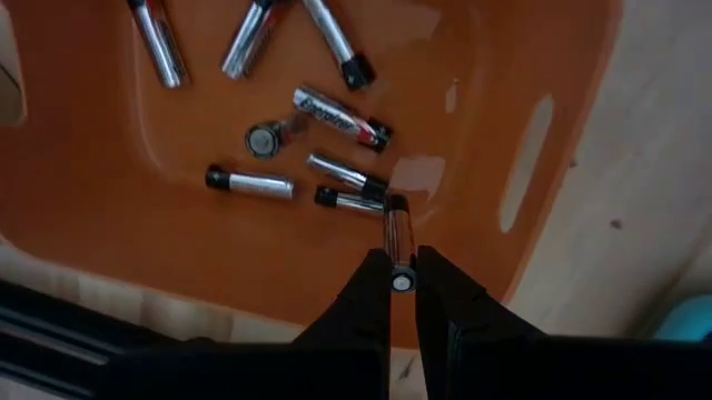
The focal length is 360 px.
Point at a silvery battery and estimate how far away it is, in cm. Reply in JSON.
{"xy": [273, 187], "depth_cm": 18.7}
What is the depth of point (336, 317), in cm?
6.5
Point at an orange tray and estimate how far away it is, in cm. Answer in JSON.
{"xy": [112, 211], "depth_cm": 16.9}
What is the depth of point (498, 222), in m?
0.130
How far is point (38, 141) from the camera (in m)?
0.152
